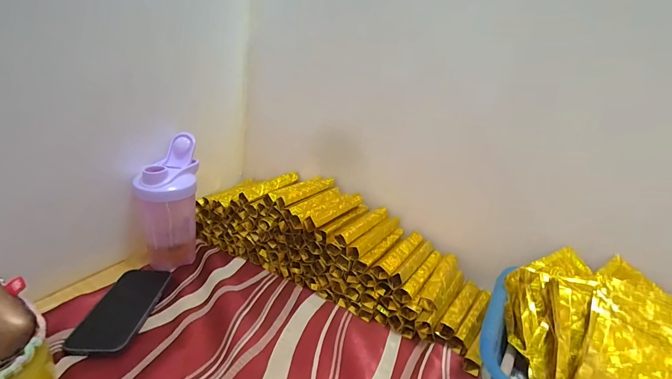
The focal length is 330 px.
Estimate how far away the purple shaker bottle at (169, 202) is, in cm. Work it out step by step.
Edge pixels: (177, 134), (172, 271)
Actual span ≈ 22.6 cm
Apparent span = √((177 − 172)² + (271 − 134)²) = 137 px
Distance from the camera = focal length × actual span ÷ apparent span = 330 × 22.6 ÷ 137 = 54.4 cm
